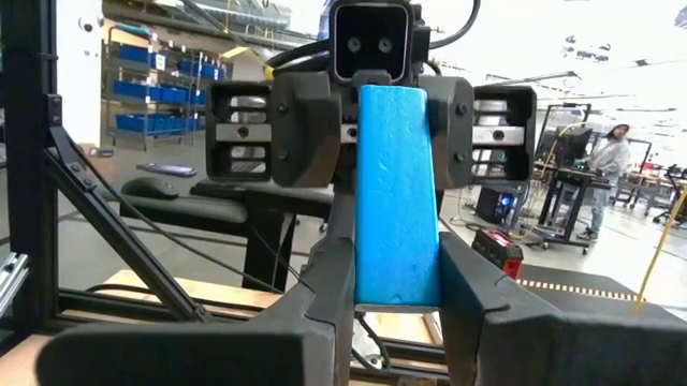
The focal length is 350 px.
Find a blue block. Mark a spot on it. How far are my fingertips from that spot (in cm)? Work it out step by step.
Where the fingertips would meet: pixel (382, 253), depth ~ 10.9 cm
Blue block: pixel (397, 226), depth ~ 10.1 cm
Forward = object depth - fingertip depth = 10.1 - 10.9 = -0.8 cm
Right of the fingertips ~ 0.4 cm
Down from the fingertips ~ -0.9 cm
Straight-line distance = sqrt(forward**2 + right**2 + down**2) = sqrt((-0.8)**2 + 0.4**2 + (-0.9)**2) = 1.3 cm
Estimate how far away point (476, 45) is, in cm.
468.8
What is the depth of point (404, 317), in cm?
61.7
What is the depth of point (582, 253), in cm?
404.5
